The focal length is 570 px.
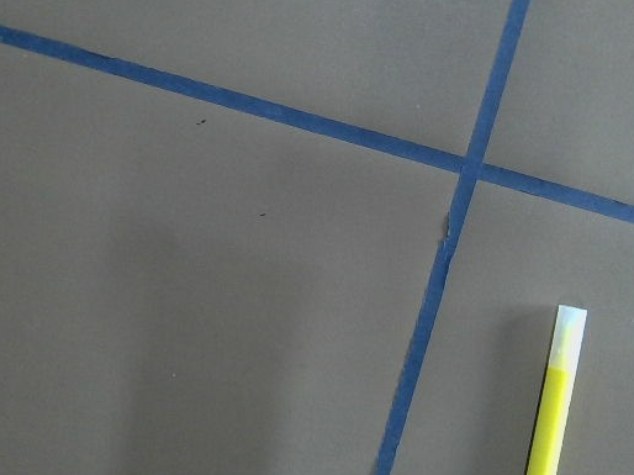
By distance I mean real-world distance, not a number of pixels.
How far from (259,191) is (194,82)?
2.97 inches

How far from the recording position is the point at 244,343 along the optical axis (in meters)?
0.338

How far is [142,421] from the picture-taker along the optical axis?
34.0cm

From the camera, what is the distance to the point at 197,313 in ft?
1.113

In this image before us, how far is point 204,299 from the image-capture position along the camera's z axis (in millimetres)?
339

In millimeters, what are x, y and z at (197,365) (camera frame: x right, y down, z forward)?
(-70, 76, 339)

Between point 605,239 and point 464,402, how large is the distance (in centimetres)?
12.6

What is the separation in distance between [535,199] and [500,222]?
25 mm

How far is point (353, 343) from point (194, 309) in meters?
0.096

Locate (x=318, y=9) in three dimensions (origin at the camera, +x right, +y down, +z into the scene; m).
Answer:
(0.001, -0.135, 0.337)

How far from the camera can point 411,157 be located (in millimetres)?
333

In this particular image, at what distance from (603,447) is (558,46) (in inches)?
9.31

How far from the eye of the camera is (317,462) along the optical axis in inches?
13.20

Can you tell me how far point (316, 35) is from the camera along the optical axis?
1.106 feet

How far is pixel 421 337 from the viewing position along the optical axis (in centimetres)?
33.3

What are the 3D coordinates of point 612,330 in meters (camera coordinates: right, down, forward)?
(0.173, 0.054, 0.328)

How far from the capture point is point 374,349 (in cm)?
33.4

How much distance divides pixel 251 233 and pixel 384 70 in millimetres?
124
